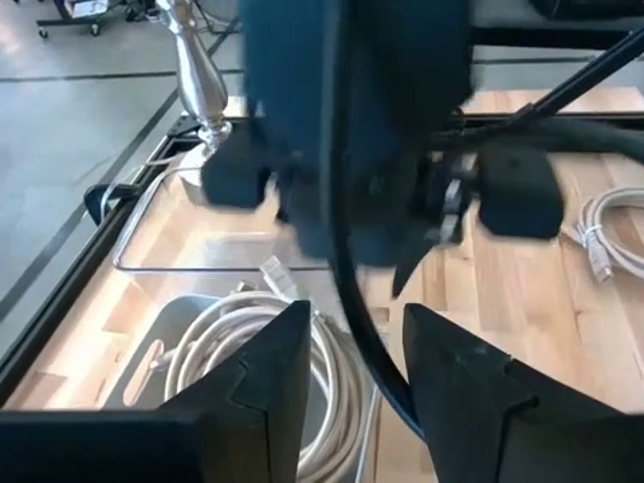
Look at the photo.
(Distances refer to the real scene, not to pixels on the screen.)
From the point at column 510, row 305 to the point at column 82, row 79 it is 401.3 centimeters.
The camera sees the point at column 82, row 79 at a depth of 352.7 centimeters.
Along the camera's viewing axis, the point at column 468, row 436 is 7.0 centimeters out.
As the crow flies, the point at column 468, row 436 to the point at column 454, row 193 is 14.9 centimeters.
The point at column 578, row 286 is at a depth of 44.3 centimeters.
